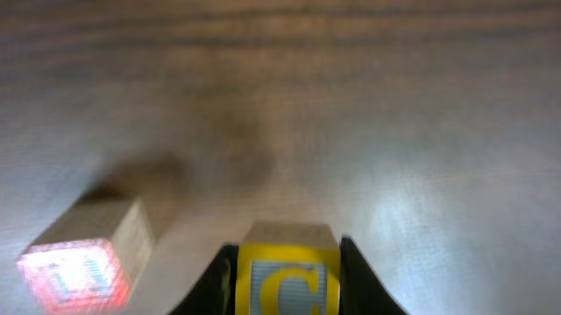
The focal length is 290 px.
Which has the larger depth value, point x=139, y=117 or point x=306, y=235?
Point x=139, y=117.
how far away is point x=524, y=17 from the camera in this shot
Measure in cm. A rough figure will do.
11 centimetres.
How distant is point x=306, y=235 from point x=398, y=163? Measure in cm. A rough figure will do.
7 centimetres.
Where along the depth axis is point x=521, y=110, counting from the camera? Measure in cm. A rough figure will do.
13 centimetres.
